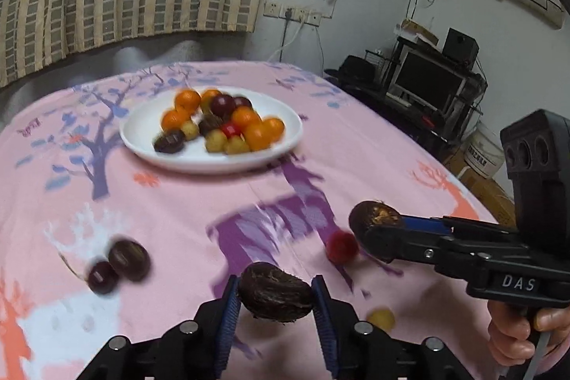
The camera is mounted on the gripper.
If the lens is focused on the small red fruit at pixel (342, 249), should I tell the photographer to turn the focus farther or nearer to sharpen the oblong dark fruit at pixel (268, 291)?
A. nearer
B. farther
A
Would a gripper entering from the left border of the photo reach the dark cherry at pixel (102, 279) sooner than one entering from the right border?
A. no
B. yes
B
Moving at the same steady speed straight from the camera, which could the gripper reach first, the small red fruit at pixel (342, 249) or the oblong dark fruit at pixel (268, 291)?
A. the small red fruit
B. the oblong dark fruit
B
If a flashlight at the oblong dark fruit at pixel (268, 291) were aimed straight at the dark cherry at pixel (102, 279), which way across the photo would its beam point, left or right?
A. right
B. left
B
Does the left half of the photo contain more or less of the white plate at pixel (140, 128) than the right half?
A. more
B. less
A
